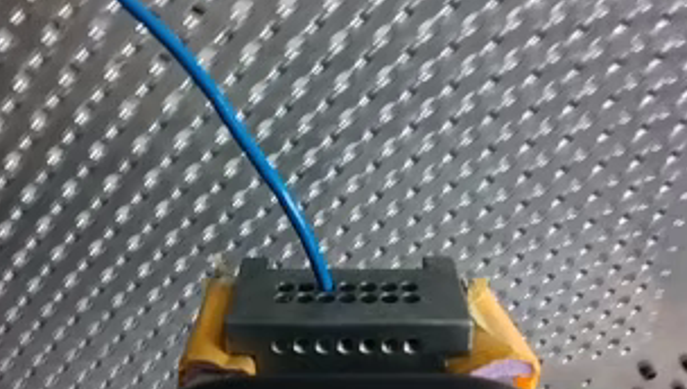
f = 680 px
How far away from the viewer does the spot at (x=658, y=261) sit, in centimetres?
41.5 centimetres

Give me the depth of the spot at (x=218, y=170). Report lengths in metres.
0.340 metres

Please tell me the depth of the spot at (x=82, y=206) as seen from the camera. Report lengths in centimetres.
34.4 centimetres

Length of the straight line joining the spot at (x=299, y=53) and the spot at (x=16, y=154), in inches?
5.7 inches

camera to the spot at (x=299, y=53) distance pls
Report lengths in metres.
0.308 metres

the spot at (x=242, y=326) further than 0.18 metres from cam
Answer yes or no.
no

